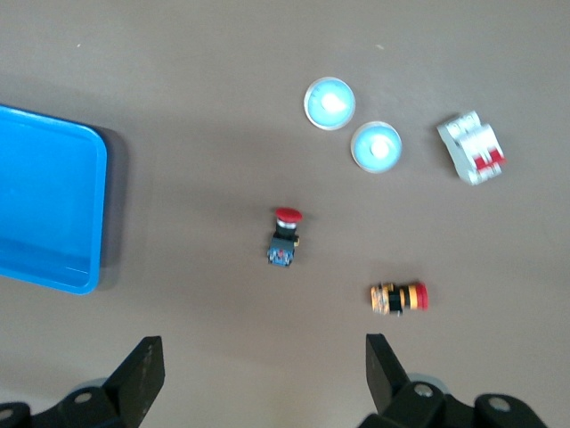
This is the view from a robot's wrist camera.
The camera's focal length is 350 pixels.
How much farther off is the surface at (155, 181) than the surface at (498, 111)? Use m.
0.073 meters
